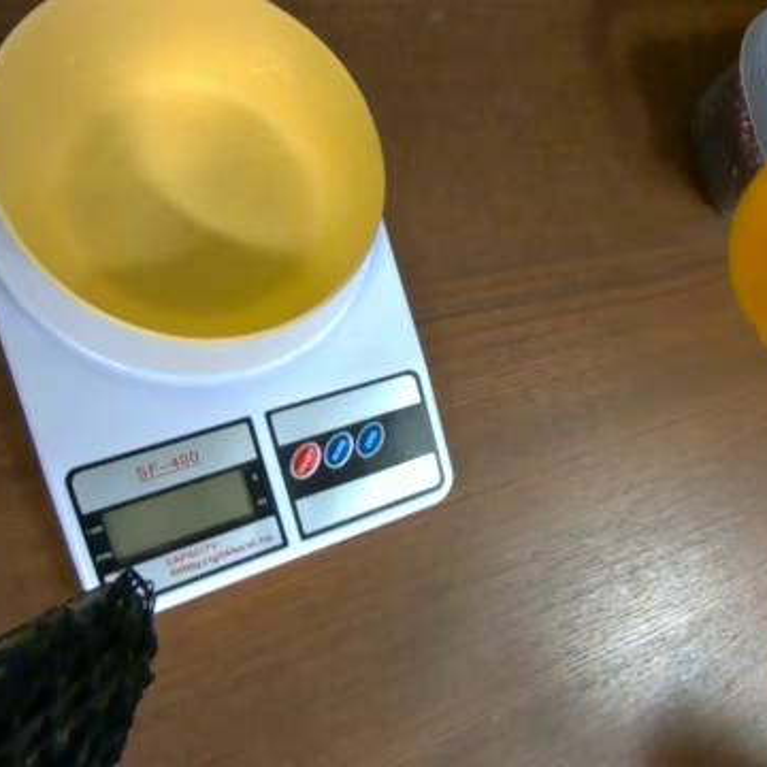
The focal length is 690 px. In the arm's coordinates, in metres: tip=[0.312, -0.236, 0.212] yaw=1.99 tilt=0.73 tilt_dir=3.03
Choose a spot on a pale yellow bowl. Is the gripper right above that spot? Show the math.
Pale yellow bowl: pixel (182, 160)
Spot straight below the gripper: (272, 535)
Offset right in the image ≈ -0.045 m
Offset up in the image ≈ 0.139 m
Image right, in the arm's axes = (cos(yaw), sin(yaw)) = (cos(1.99), sin(1.99)) = (-0.407, 0.913)
Image up, in the arm's axes = (-sin(yaw), cos(yaw)) = (-0.913, -0.407)
Move = offset right × image right + offset up × image up = -0.045 × (-0.407, 0.913) + 0.139 × (-0.913, -0.407) = (-0.109, -0.098) m
Goal = tip + move = (0.312, -0.236) + (-0.109, -0.098) = (0.203, -0.334) m
Length of the move = √((-0.109)² + (-0.098)²) = 0.147 m
Lined up (within 0.02 m)? 0.147 ≥ 0.02, so no
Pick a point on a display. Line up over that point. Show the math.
Display: pixel (192, 510)
Spot straight below the gripper: (272, 535)
Offset right in the image ≈ -0.032 m
Offset up in the image ≈ 0.010 m
Image right, in the arm's axes = (cos(yaw), sin(yaw)) = (cos(1.99), sin(1.99)) = (-0.407, 0.913)
Image up, in the arm's axes = (-sin(yaw), cos(yaw)) = (-0.913, -0.407)
Move = offset right × image right + offset up × image up = -0.032 × (-0.407, 0.913) + 0.010 × (-0.913, -0.407) = (0.004, -0.033) m
Goal = tip + move = (0.312, -0.236) + (0.004, -0.033) = (0.316, -0.269) m
Length of the move = √(0.004² + (-0.033)²) = 0.033 m
Lined up before the move (within 0.02 m)? 0.033 ≥ 0.02, so no
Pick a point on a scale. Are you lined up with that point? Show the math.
Scale: pixel (239, 450)
Spot straight below the gripper: (272, 535)
Offset right in the image ≈ -0.016 m
Offset up in the image ≈ 0.033 m
Image right, in the arm's axes = (cos(yaw), sin(yaw)) = (cos(1.99), sin(1.99)) = (-0.407, 0.913)
Image up, in the arm's axes = (-sin(yaw), cos(yaw)) = (-0.913, -0.407)
Move = offset right × image right + offset up × image up = -0.016 × (-0.407, 0.913) + 0.033 × (-0.913, -0.407) = (-0.024, -0.028) m
Goal = tip + move = (0.312, -0.236) + (-0.024, -0.028) = (0.288, -0.264) m
Length of the move = √((-0.024)² + (-0.028)²) = 0.037 m
Lined up (within 0.02 m)? 0.037 ≥ 0.02, so no
